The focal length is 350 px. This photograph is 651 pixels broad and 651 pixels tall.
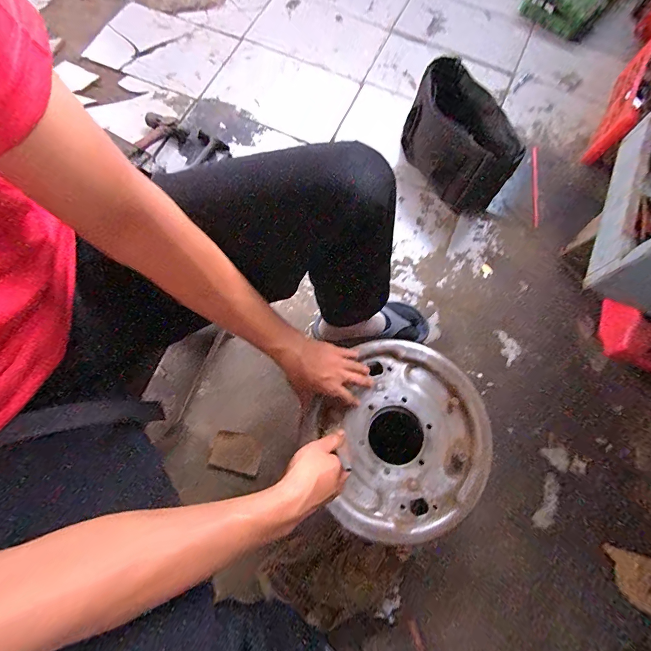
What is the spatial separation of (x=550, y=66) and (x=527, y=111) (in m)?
0.267

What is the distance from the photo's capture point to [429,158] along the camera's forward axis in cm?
88.6

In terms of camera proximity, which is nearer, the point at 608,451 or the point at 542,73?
the point at 608,451

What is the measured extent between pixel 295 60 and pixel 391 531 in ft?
4.045

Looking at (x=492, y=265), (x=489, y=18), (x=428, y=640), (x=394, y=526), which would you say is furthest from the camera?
(x=489, y=18)

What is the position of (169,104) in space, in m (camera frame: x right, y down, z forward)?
(-0.432, -0.612, 0.958)

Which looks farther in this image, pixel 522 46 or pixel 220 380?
pixel 522 46

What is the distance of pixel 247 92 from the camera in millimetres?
1003

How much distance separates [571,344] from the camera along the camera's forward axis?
0.800 m

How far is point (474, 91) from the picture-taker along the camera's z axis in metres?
0.803

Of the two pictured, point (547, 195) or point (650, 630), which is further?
point (547, 195)

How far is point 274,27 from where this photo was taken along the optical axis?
1.082 meters

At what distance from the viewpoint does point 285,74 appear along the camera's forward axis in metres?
1.026

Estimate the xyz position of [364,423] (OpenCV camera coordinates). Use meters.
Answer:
(0.063, 0.158, 0.557)

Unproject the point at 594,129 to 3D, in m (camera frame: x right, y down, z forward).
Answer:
(0.763, -0.557, 0.980)

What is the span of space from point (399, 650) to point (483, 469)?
0.376m

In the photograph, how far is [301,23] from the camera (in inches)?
43.18

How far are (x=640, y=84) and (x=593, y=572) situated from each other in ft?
4.308

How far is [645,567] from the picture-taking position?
2.171 ft

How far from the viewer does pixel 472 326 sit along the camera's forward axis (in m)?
0.824

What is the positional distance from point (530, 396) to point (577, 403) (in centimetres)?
9.6

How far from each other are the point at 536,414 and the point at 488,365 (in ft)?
0.467

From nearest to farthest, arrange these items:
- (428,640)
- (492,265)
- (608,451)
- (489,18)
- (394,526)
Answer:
(394,526) < (428,640) < (608,451) < (492,265) < (489,18)
